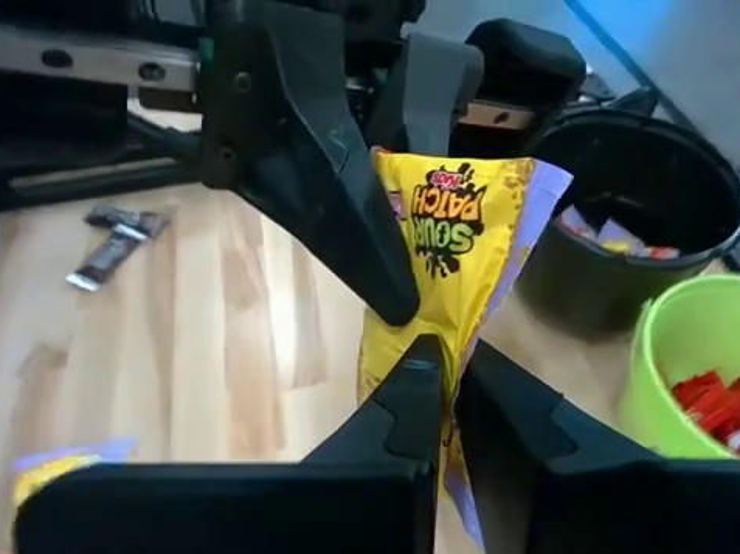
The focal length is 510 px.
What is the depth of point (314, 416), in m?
0.409
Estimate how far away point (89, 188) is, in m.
0.551
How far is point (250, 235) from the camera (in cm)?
52.9
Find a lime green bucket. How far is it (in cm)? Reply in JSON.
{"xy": [728, 323], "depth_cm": 38.1}
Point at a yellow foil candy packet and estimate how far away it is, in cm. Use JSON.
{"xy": [472, 204], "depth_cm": 9.9}
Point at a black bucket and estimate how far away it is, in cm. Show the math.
Pixel: (655, 180)
Edges: (517, 285), (704, 139)
Size in the image = √((704 - 517)² + (285 - 139)²) = 237 px
Actual size ≈ 19.8 cm
Distance from the camera = focal length × actual size / size in the image = 510 × 19.8 / 237 = 42.6 cm
